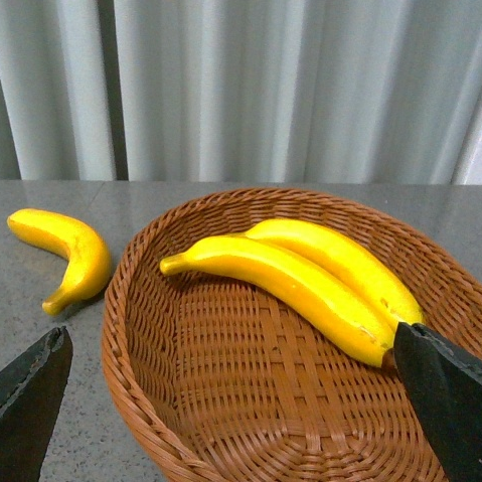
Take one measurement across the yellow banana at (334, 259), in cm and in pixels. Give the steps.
Physical size ≈ 16.6 cm
Edges: (270, 219), (423, 316)
Size in pixels = √((423 - 270)² + (316 - 219)²) = 181 px
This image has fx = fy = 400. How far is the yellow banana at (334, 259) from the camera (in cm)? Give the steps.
Depth = focal length × physical size / size in pixels = 400 × 16.6 / 181 = 36.7 cm
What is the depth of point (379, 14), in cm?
52.5
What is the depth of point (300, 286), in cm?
31.9
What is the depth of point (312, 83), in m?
0.569
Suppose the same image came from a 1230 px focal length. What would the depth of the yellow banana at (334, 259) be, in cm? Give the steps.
Depth = focal length × physical size / size in pixels = 1230 × 16.6 / 181 = 112.8 cm
